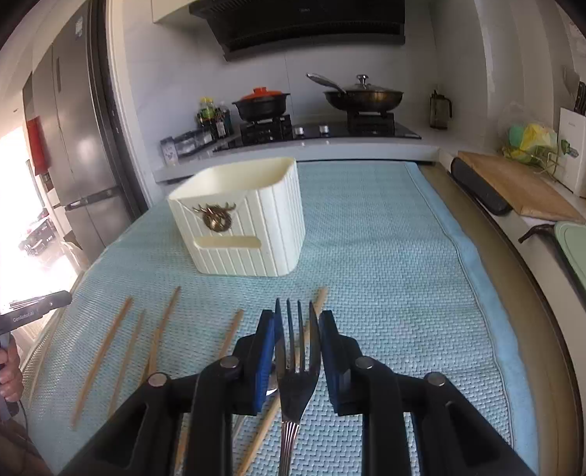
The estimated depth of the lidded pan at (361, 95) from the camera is 69.4 cm.
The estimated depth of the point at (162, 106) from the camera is 81.6 cm.
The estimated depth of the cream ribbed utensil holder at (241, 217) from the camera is 26.3 cm.
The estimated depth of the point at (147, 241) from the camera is 45.9 cm.
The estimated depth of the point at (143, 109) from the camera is 71.1 cm.
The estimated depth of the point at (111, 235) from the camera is 101.2 cm.
